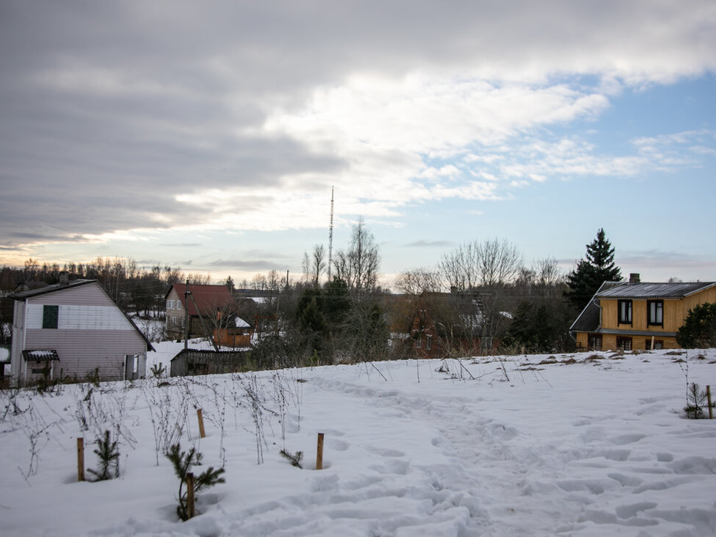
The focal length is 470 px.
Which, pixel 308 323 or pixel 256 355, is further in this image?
pixel 308 323

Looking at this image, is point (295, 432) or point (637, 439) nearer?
point (637, 439)

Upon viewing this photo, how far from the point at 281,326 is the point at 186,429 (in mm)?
20471

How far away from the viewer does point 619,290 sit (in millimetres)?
30488

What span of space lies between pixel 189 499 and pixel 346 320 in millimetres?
31018

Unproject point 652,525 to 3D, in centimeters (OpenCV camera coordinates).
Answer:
(218, 191, 346)

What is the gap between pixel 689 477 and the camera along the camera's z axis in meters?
4.08

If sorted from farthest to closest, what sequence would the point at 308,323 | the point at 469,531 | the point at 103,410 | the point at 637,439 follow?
1. the point at 308,323
2. the point at 103,410
3. the point at 637,439
4. the point at 469,531

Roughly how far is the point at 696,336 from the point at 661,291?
467 inches

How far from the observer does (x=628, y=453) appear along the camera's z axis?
4.84 m

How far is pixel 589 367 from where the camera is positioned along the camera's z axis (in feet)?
34.0

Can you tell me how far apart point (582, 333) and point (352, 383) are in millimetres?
26829

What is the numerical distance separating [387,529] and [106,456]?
2595 millimetres

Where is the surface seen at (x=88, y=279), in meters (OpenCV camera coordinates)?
(-16.49, 0.70, 29.29)

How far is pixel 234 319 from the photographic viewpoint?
42.5m

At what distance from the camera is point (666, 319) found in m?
27.8

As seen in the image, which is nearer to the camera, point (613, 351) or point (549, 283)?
point (613, 351)

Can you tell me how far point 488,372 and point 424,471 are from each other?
622 centimetres

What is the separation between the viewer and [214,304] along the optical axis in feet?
131

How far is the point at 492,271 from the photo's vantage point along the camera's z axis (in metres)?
39.4

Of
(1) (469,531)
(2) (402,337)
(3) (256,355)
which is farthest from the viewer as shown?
(2) (402,337)

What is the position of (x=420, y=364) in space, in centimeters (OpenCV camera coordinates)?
(169, 261, 1277)

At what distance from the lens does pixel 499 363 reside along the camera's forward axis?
1148cm
